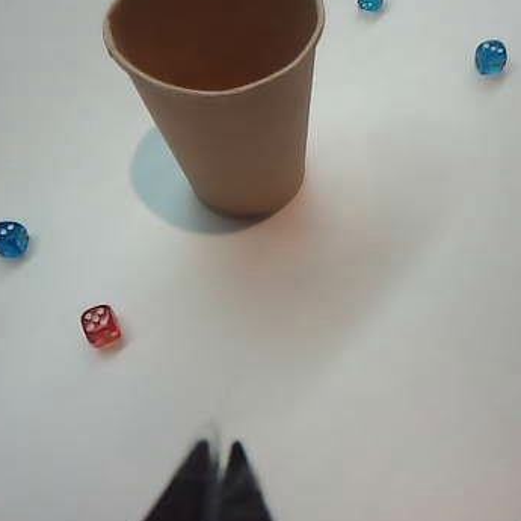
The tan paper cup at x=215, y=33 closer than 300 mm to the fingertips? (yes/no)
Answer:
yes
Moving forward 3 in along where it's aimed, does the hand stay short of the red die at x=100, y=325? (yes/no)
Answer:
yes
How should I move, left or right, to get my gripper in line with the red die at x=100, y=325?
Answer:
left
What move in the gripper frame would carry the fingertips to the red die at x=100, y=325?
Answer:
left 63 mm, then down 93 mm, then forward 142 mm
